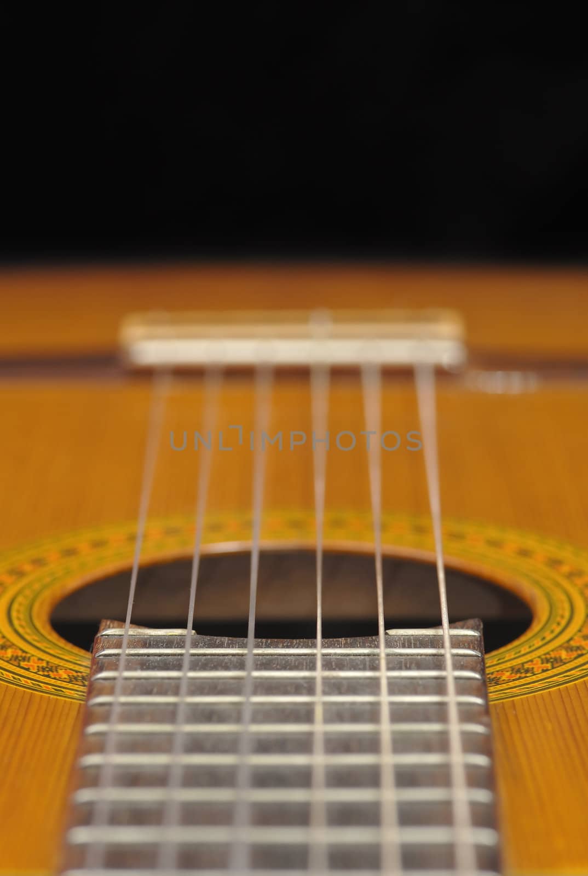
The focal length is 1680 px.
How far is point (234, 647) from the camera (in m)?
0.289
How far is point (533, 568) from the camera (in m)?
0.330
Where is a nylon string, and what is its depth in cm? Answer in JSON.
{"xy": [182, 693], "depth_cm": 27.5}
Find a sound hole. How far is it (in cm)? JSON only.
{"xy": [290, 599], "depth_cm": 32.9}
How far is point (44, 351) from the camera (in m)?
0.447
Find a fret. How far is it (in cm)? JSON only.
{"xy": [271, 835], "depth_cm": 24.1}
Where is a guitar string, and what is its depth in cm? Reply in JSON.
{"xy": [251, 623], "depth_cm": 29.1}
